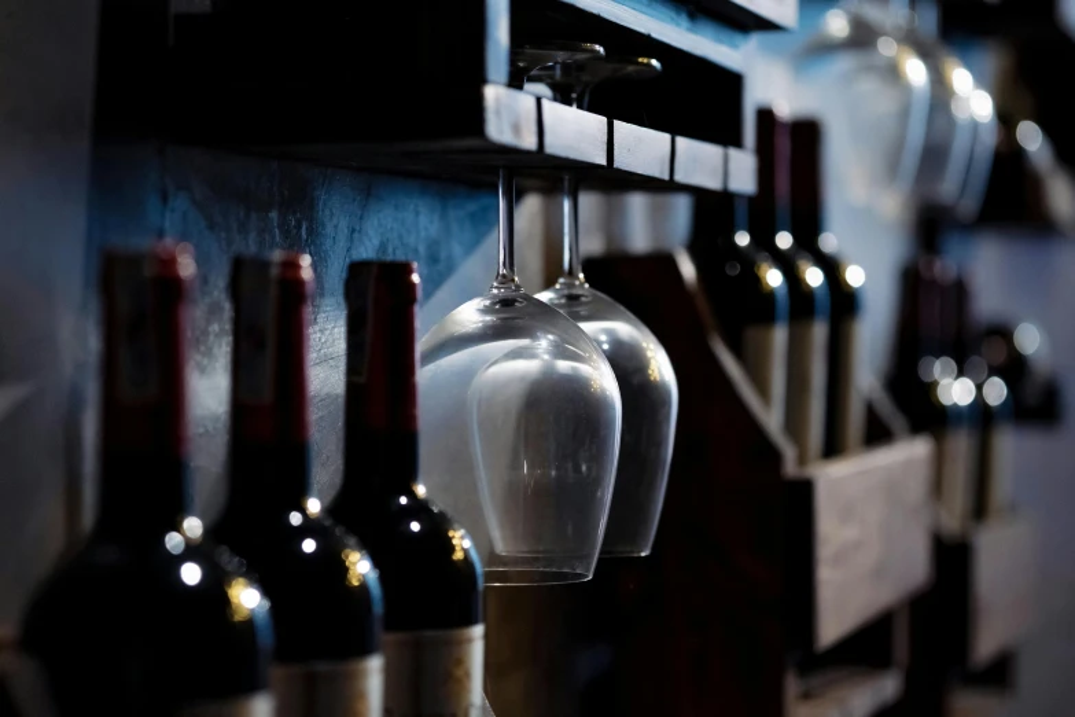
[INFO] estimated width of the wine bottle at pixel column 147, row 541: 67 mm
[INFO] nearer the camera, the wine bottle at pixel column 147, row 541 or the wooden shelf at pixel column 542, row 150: the wine bottle
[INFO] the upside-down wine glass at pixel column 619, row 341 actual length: 240 mm
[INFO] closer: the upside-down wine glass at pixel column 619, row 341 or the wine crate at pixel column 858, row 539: the upside-down wine glass
